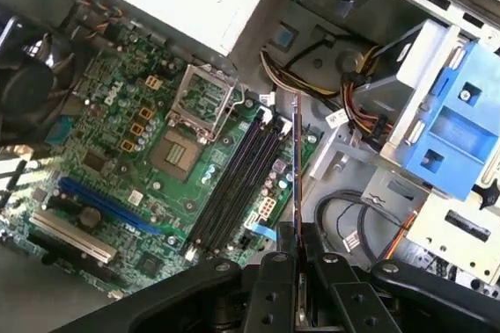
Q1. Turning the picture 90 degrees anticlockwise into portrait, which half would hold the blue bracket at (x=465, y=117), the bottom or top?
A1. top

Q2. To reach the motherboard at (x=162, y=175) from the image centre, should the gripper move towards or away from the image's left edge?
A2. towards

Q3. For a grab at the centre of this view, which way would the grab be too far relative to the motherboard at (x=162, y=175), left or right?
A3. right

Q4. Which side edge of the frame is the blue bracket farthest from: left or right?
A4. left

